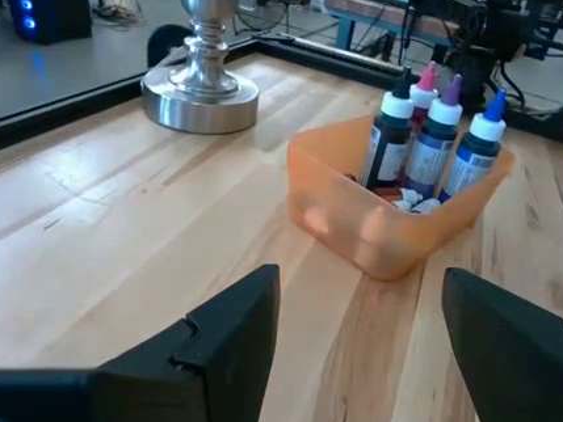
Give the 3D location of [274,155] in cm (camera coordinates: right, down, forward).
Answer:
(-0.6, -6.2, 48.0)

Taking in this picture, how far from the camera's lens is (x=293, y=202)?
0.363 meters

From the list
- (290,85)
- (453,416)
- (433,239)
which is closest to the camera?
(453,416)

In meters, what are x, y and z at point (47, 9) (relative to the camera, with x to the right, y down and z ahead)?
(-1.665, -1.448, 3.251)

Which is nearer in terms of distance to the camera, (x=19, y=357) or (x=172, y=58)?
(x=19, y=357)

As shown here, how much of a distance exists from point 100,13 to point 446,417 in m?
4.416

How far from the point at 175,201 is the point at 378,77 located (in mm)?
492

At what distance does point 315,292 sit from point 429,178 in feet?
0.551

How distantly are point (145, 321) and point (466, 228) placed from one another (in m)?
0.302

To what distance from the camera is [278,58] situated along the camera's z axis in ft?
2.648

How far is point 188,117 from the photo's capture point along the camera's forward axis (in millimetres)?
470

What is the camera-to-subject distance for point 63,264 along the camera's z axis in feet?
1.002

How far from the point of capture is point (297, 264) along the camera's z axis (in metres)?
0.333

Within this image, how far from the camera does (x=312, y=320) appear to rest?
0.289m

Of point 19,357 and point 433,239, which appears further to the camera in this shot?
point 433,239

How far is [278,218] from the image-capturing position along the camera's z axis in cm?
38.4

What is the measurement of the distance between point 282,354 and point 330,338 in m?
0.035

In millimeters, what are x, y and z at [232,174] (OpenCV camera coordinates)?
(-48, -37, 441)

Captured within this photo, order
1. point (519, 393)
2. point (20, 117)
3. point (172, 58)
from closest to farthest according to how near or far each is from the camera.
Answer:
point (519, 393), point (20, 117), point (172, 58)

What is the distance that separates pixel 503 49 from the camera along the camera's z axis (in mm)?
583

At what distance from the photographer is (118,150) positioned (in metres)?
0.447

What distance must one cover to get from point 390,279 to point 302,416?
0.446ft

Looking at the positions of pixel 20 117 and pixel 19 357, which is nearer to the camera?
pixel 19 357
